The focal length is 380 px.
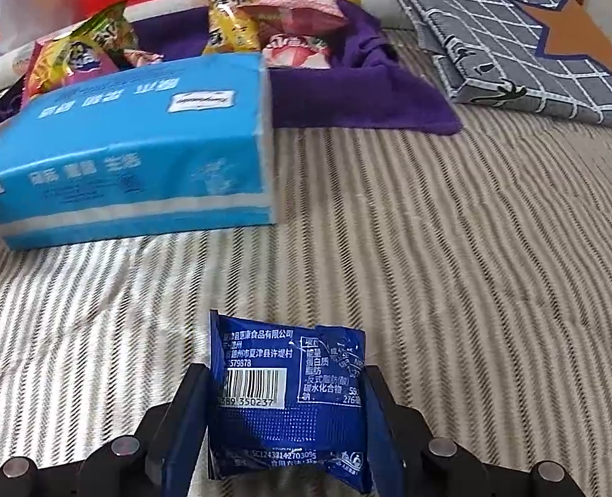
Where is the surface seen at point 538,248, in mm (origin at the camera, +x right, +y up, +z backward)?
(119, 2, -168)

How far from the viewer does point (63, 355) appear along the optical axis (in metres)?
0.13

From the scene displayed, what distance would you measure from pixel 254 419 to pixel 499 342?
0.10 meters

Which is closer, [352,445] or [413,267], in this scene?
[352,445]

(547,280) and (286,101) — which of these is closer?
(547,280)

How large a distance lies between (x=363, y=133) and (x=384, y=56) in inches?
2.22

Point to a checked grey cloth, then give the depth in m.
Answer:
(491, 20), 0.295 m

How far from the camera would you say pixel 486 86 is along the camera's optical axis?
228 mm

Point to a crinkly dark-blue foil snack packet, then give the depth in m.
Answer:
(291, 401), 0.099 m

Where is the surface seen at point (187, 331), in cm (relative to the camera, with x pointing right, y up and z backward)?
(-4.6, -3.2, -14.0)

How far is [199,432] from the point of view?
91 millimetres

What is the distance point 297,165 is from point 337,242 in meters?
0.06

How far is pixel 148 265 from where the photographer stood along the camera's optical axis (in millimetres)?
162

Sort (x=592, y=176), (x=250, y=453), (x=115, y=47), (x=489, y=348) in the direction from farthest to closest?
(x=115, y=47) > (x=592, y=176) > (x=489, y=348) > (x=250, y=453)

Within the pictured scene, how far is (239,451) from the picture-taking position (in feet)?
0.31

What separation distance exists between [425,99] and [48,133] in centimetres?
21.2

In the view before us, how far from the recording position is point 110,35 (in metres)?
0.28

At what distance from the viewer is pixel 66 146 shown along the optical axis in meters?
0.13

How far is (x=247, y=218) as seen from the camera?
0.552 feet
